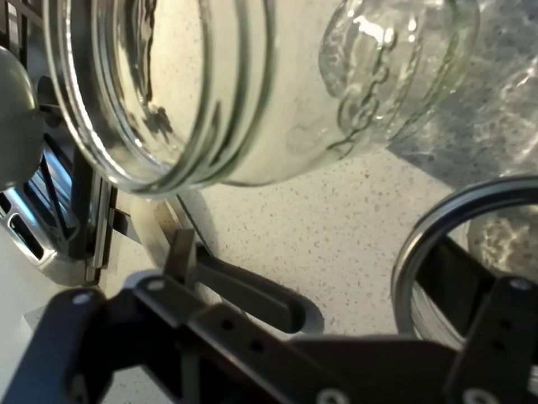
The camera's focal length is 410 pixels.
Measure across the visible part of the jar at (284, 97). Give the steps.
Actual span ~ 15.9 cm
Edge pixels: (58, 97), (441, 97)
Apparent span = 441 - 58 = 383 px
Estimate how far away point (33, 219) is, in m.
0.561
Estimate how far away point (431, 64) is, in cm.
15.6
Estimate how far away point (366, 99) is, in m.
0.133
